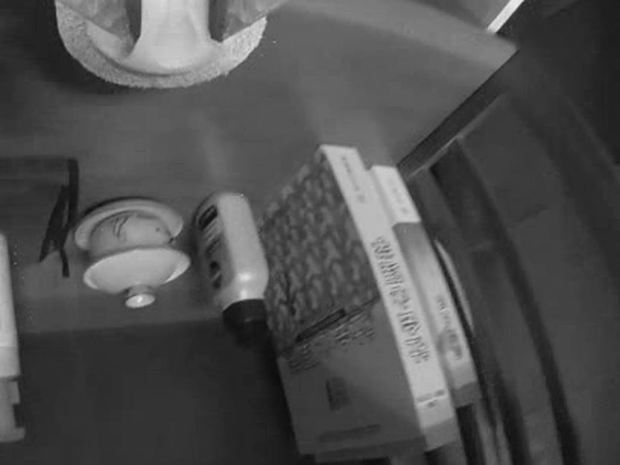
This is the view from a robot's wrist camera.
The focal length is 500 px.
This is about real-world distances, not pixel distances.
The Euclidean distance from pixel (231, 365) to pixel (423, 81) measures 33 centimetres.
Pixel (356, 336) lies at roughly 35 centimetres from the camera.
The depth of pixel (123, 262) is 34 centimetres.
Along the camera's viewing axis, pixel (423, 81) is 34 centimetres out.
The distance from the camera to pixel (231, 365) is 46 centimetres.
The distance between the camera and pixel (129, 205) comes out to 35 centimetres.
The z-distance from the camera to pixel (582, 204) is 30 centimetres.
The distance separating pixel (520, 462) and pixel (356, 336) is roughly 18 centimetres.
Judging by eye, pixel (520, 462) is 32 centimetres from the camera.
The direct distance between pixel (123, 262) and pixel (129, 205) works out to 5 centimetres.
